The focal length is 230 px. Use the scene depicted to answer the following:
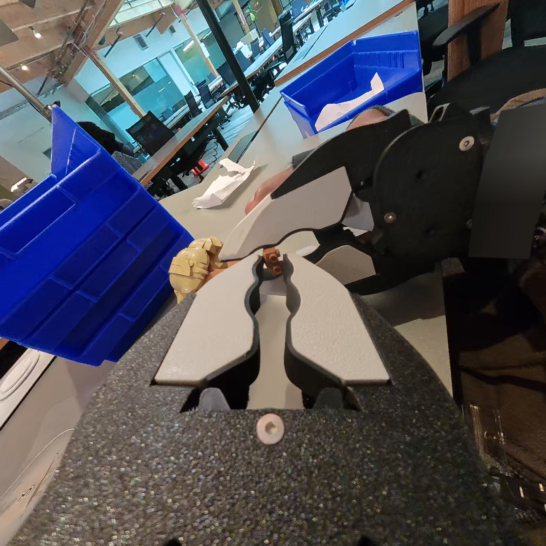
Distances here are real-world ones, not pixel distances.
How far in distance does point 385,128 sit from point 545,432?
16.1 cm

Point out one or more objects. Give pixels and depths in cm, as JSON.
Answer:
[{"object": "small brown brick", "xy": [273, 262], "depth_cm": 13.8}, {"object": "large blue bin", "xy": [73, 251], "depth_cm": 24.6}, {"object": "grey table", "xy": [420, 339], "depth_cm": 15.2}]

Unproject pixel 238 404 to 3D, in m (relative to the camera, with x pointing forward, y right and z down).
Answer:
(0.185, -0.028, 0.106)

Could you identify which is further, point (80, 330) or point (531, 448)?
point (80, 330)

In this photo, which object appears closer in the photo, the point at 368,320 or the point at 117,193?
the point at 368,320

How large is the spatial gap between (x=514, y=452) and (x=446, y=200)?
0.13 metres

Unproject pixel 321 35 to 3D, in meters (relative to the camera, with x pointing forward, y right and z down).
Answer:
(1.678, 0.353, -1.740)

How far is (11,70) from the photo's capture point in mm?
4573

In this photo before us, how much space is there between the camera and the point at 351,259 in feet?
0.45

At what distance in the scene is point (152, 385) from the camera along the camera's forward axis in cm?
6.2

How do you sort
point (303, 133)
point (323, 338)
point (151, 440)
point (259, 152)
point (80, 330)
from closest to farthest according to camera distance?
1. point (151, 440)
2. point (323, 338)
3. point (80, 330)
4. point (303, 133)
5. point (259, 152)

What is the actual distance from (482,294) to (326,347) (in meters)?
0.14

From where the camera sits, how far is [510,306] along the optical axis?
0.456 feet

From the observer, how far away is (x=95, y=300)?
10.28 inches

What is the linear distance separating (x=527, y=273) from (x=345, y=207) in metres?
0.12

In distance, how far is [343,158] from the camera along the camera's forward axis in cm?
11.3

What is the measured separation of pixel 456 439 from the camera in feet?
0.17

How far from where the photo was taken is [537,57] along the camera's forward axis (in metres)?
0.84
